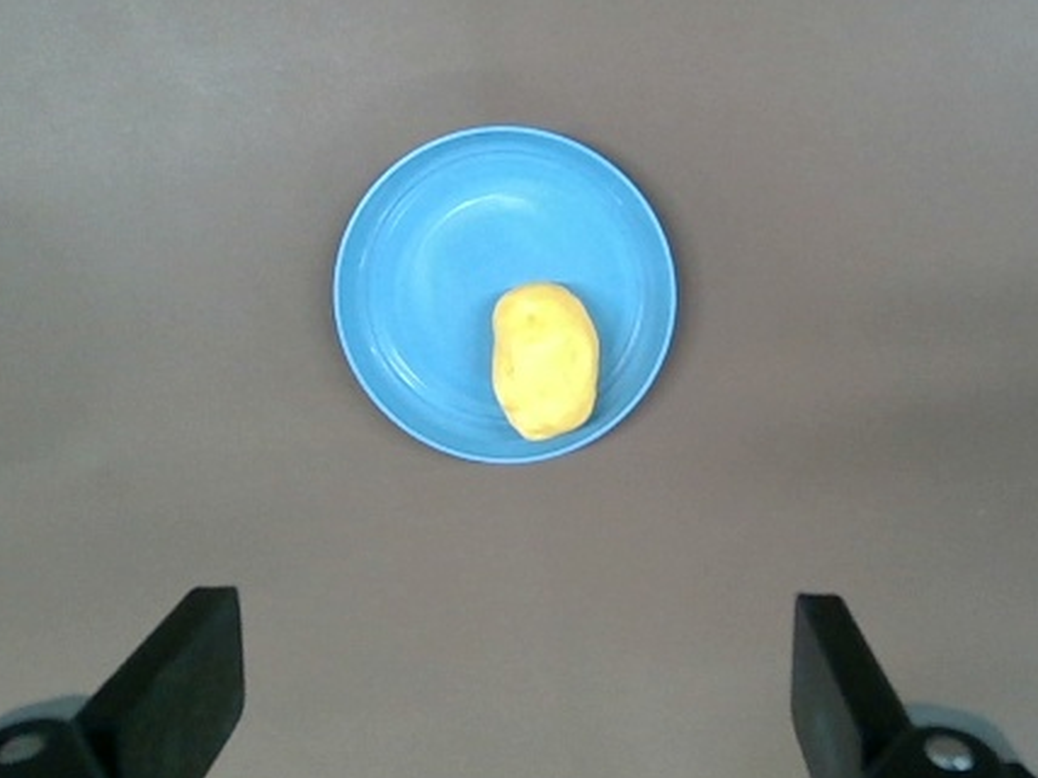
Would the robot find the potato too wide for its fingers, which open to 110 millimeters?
No
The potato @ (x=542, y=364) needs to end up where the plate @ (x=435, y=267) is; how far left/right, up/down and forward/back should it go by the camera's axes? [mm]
66 millimeters left; 54 millimeters up; 38 millimeters forward
